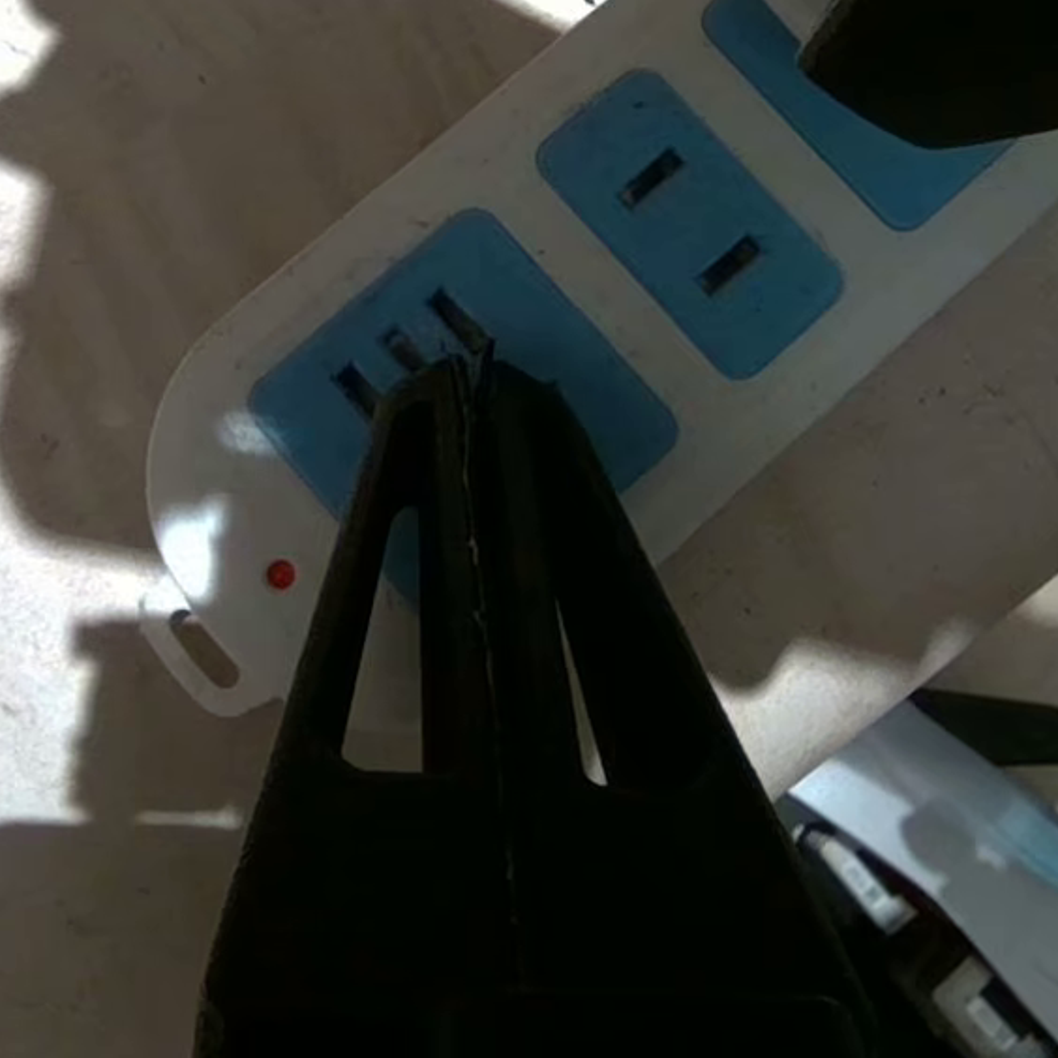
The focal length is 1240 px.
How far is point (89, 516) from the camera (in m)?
0.172
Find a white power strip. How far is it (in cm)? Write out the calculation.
Pixel: (237, 516)
Opposite edges: (441, 137), (736, 490)
Apparent span = sqrt((736 - 441)^2 + (490 - 137)^2) = 460 px
Actual span ≈ 5.5 cm
Distance from the camera = focal length * actual span / apparent span = 1240 * 5.5 / 460 = 14.8 cm
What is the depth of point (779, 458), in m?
0.160
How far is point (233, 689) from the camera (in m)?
0.160
